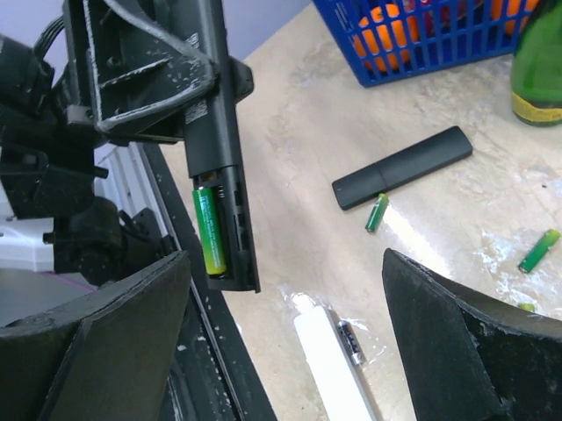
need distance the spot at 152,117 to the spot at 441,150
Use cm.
29.8 centimetres
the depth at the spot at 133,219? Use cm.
53.4 centimetres
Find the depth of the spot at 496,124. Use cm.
36.2 centimetres
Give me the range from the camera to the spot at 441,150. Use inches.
14.3 inches
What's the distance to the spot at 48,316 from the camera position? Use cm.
7.7 centimetres
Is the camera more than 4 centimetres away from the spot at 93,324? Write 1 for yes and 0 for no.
1
